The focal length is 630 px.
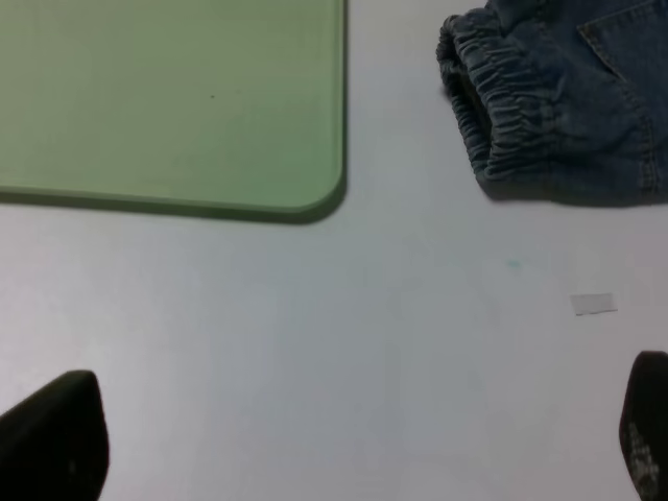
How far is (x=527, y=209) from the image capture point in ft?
1.393

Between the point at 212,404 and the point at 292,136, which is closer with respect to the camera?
the point at 212,404

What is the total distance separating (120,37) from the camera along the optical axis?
0.450 metres

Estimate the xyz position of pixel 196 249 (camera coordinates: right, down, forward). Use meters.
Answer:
(-0.086, -0.002, 0.384)

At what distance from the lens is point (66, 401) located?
11.0cm

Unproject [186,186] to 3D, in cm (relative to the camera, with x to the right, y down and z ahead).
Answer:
(-9.6, -4.3, 39.9)

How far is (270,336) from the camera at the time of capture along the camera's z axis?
0.362 m

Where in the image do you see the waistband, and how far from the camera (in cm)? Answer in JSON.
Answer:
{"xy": [501, 125], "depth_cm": 38.4}

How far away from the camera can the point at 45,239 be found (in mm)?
375

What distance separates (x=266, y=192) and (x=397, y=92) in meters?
0.133

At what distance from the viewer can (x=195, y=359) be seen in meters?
0.351

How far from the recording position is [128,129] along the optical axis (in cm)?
41.5

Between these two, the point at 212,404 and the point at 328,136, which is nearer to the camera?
the point at 212,404

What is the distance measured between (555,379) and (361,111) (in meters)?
0.221

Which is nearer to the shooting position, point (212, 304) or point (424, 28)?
point (212, 304)

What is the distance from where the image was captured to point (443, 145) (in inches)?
17.48

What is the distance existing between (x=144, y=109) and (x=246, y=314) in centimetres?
16.3

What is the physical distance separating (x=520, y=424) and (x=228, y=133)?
10.12 inches
